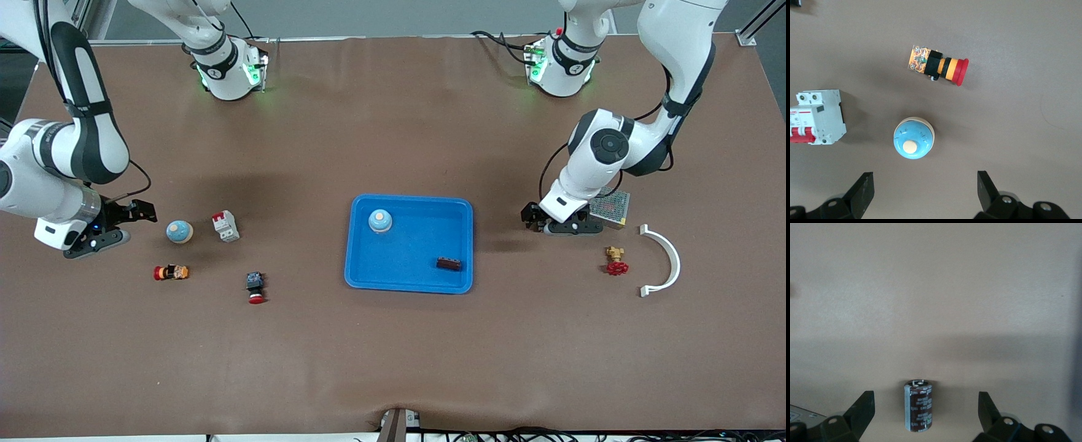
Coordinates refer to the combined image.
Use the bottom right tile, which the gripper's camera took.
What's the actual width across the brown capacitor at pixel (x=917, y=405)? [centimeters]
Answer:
3 centimeters
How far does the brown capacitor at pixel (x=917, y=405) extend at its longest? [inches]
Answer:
2 inches
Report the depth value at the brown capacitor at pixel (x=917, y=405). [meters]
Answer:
0.18 meters
